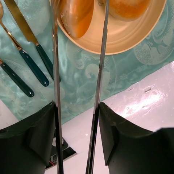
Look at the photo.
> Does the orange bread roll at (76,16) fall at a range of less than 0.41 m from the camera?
yes
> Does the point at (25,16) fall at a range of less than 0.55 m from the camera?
yes
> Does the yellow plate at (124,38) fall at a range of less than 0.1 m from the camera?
no
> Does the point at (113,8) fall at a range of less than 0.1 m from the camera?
no
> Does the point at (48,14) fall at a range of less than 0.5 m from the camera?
yes
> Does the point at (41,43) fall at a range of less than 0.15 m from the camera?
no
